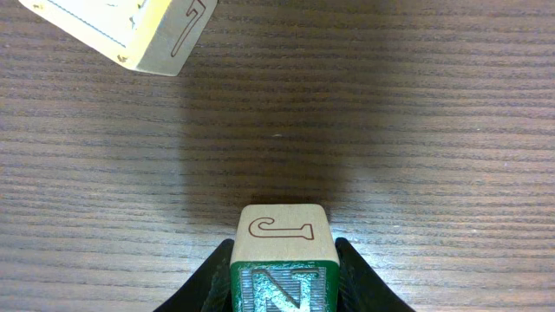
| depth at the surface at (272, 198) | 4 in |
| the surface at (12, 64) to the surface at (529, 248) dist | 8 in |
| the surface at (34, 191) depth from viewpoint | 4 in |
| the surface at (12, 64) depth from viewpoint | 4 in |
